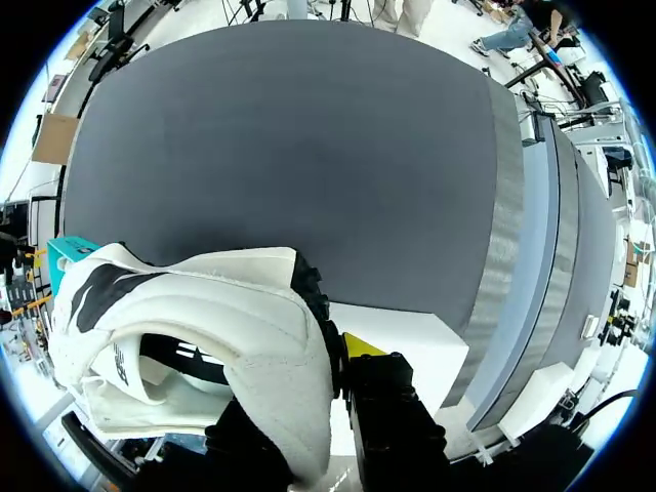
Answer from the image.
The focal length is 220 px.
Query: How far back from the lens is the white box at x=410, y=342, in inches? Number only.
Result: 10.6
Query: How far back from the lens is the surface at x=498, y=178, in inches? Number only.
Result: 14.5
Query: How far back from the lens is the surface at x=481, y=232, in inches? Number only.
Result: 15.1
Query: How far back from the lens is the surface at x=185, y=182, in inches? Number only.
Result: 14.3
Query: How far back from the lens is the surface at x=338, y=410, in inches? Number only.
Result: 12.9
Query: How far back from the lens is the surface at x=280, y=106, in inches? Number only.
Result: 13.6
